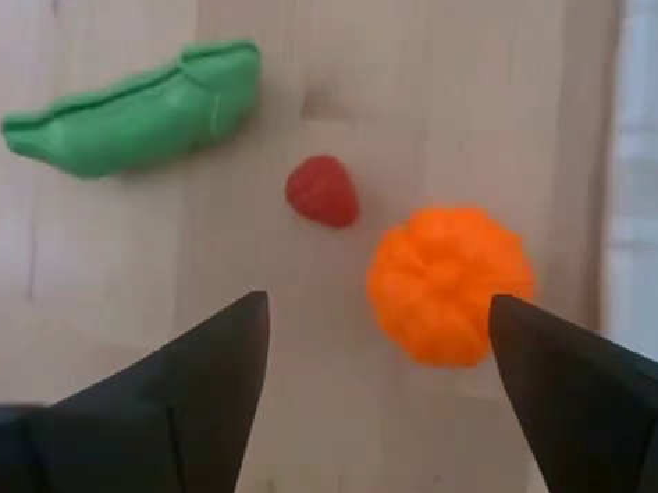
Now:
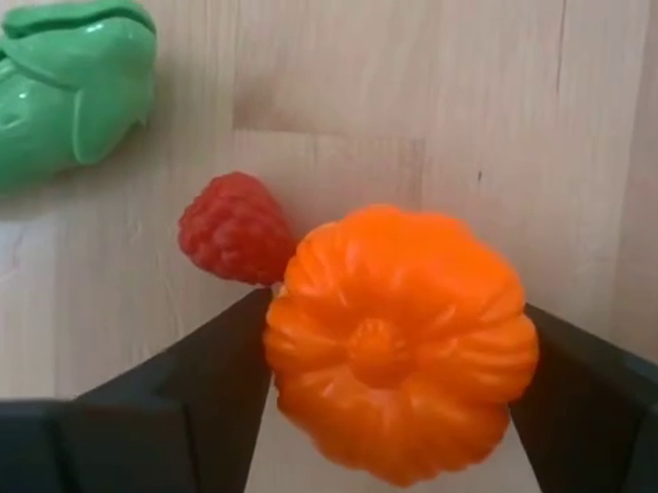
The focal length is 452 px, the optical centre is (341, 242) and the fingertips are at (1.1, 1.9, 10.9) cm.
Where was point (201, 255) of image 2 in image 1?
[299, 205]
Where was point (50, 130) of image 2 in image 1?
[200, 116]
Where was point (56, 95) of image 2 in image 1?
[206, 95]
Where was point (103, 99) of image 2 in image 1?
[231, 97]
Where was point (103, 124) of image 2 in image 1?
[228, 113]
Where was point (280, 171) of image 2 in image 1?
[336, 148]
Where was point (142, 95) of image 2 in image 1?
[252, 95]
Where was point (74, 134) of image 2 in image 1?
[212, 119]
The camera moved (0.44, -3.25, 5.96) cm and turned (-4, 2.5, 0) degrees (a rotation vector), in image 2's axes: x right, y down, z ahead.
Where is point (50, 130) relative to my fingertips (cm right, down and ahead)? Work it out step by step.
Same point in image 1: (200, 116)
Lens distortion: small
Without the rotation = (200, 116) rotated by (4, -2.5, 0) degrees = (175, 79)
Shift in x = 175 - 50 = 125 px
Pixels from centre = 175 - 341 = -166 px
Depth = (focal length * move right - pixels from centre * move ahead) / shift = (452 * 0.44 - (-166) * 5.96) / 125 = (198.88 - (-989.36)) / 125 = 1188.24 / 125 = 9.5 cm
Right of the camera = (x - centre x) * depth / focal length = (50 - 341) * 9.5 / 452 = -6.1 cm
Down from the camera = (y - centre y) * depth / focal length = (130 - 242) * 9.5 / 452 = -2.4 cm
Offset = (right, down, depth) - fingertips = (-6.1, -2.4, 9.5) - (1.1, 1.9, 10.9) = (-7.2, -4.3, -1.4) cm
Would the fingertips close on that exact spot? no
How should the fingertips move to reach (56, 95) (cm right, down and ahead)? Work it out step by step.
Same point in image 1: (206, 95)
Lens distortion: small
Without the rotation = (206, 95) rotated by (4, -2.5, 0) degrees = (180, 57)
Shift in x = 180 - 56 = 124 px
Pixels from centre = 180 - 341 = -161 px
Depth = (focal length * move right - pixels from centre * move ahead) / shift = (452 * 0.44 - (-161) * 5.96) / 124 = (198.88 - (-959.56)) / 124 = 1158.44 / 124 = 9.3 cm
Right of the camera = (x - centre x) * depth / focal length = (56 - 341) * 9.3 / 452 = -5.9 cm
Down from the camera = (y - centre y) * depth / focal length = (95 - 242) * 9.3 / 452 = -3.0 cm
Offset = (right, down, depth) - fingertips = (-5.9, -3.0, 9.3) - (1.1, 1.9, 10.9) = (-7.0, -4.9, -1.6) cm
Would the fingertips close on that exact spot? no
